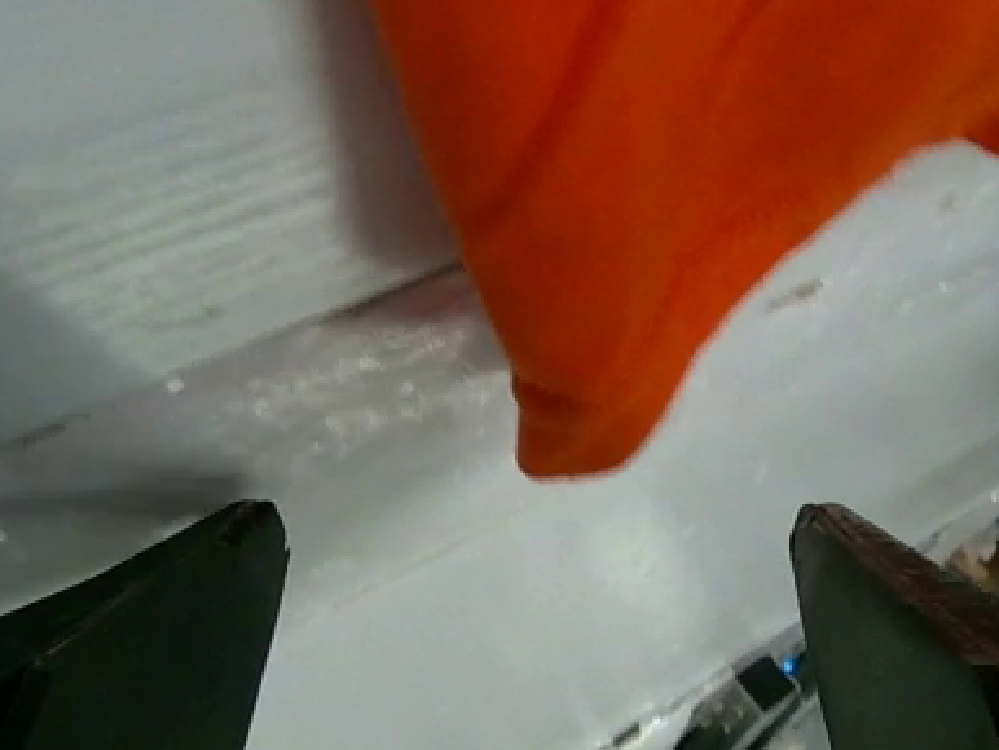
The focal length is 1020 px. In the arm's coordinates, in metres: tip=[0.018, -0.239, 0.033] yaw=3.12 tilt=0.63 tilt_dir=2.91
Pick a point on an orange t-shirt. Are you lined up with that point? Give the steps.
Orange t-shirt: at (684, 1)
Spot straight below the gripper: (429, 385)
Gap right in the image ≈ 0.031 m
Gap up in the image ≈ 0.069 m
Image right, in the arm's axes = (cos(yaw), sin(yaw)) = (cos(3.12), sin(3.12)) = (-1.000, 0.022)
Image up, in the arm's axes = (-sin(yaw), cos(yaw)) = (-0.022, -1.000)
Move = gap right × image right + gap up × image up = 0.031 × (-1.000, 0.022) + 0.069 × (-0.022, -1.000) = (-0.033, -0.068) m
Target = tip + move = (0.018, -0.239) + (-0.033, -0.068) = (-0.015, -0.307) m
Length of the move = √((-0.033)² + (-0.068)²) = 0.076 m
Lined up (within 0.02 m)? 0.076 ≥ 0.02, so no
